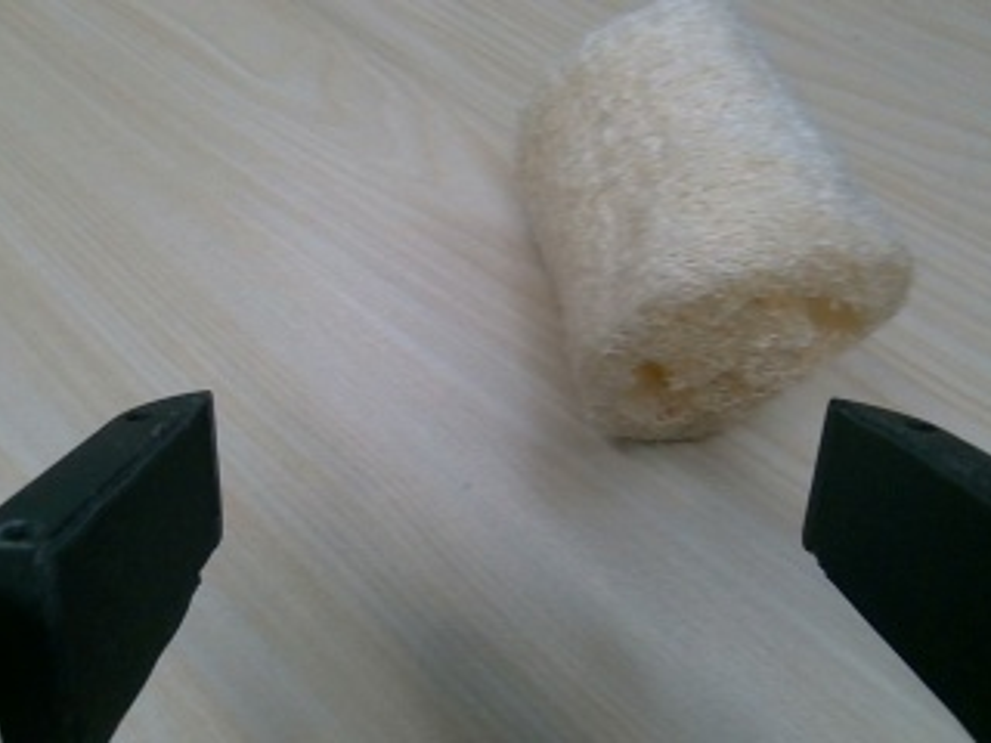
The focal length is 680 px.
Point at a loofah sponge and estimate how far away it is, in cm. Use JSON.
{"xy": [732, 267], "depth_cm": 10.8}
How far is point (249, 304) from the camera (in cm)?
17.2
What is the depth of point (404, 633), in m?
0.133
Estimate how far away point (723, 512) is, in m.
0.148
